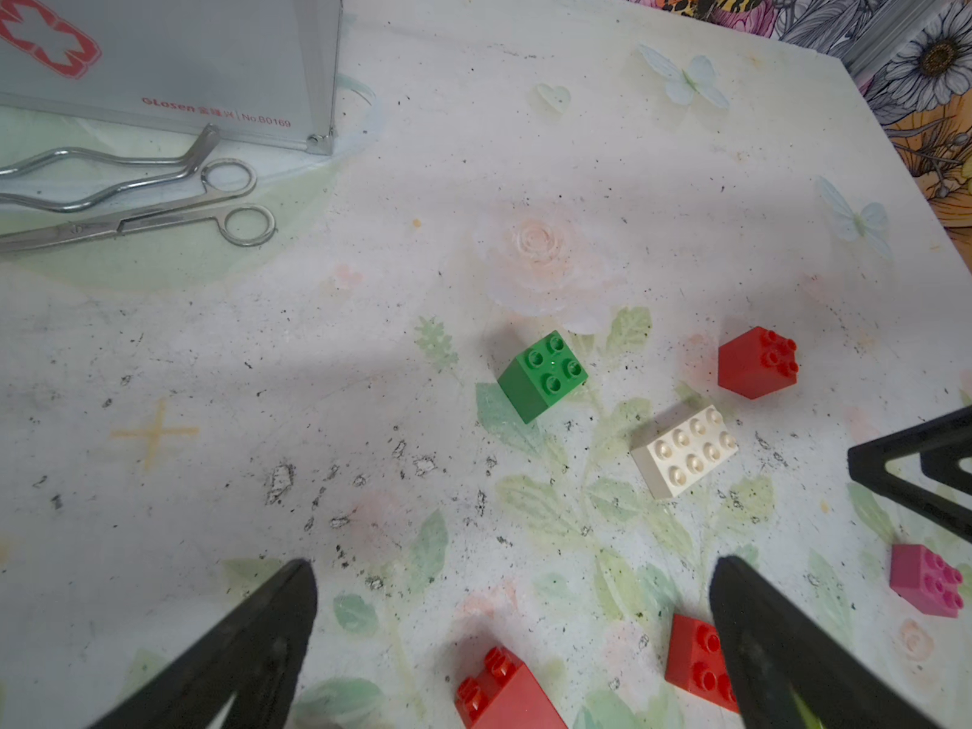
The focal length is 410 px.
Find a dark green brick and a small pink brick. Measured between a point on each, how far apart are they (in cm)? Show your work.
Dark green brick: at (545, 373), depth: about 22.3 cm
Small pink brick: at (926, 581), depth: about 27.5 cm
Offset in the image plane: about 29.2 cm
Depth offset = 27.5 - 22.3 = 5.2 cm
Total distance = sqrt(offset in the image plane^2 + depth offset^2) = sqrt(29.2^2 + 5.2^2) = 29.7 cm
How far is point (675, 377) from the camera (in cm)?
29.8
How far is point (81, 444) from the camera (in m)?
0.182
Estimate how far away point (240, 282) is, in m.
0.229
